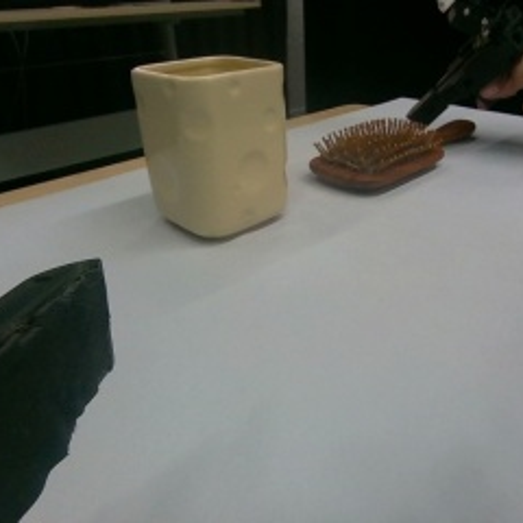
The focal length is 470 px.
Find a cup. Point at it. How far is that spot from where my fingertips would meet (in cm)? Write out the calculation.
Where the fingertips would meet: at (340, 270), depth ≈ 11.2 cm
Cup: at (212, 140), depth ≈ 29.5 cm
Forward = object depth − fingertip depth = 29.5 − 11.2 = 18.3 cm
Right of the fingertips ≈ -6.4 cm
Down from the fingertips ≈ -7.8 cm
Distance = √(forward² + right² + down²) = √(18.3² + (-6.4)² + (-7.8)²) = 20.9 cm
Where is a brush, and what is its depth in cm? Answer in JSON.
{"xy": [375, 153], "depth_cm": 42.4}
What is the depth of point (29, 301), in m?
0.073
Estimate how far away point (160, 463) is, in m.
0.180
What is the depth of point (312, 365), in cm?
22.6
